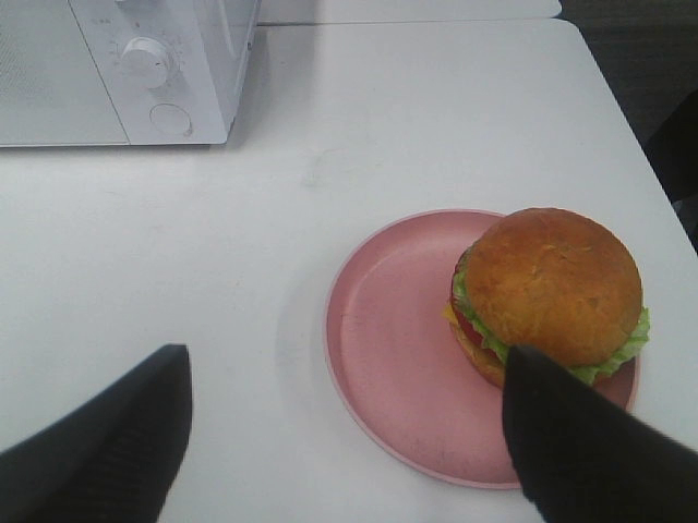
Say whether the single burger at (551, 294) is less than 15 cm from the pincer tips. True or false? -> false
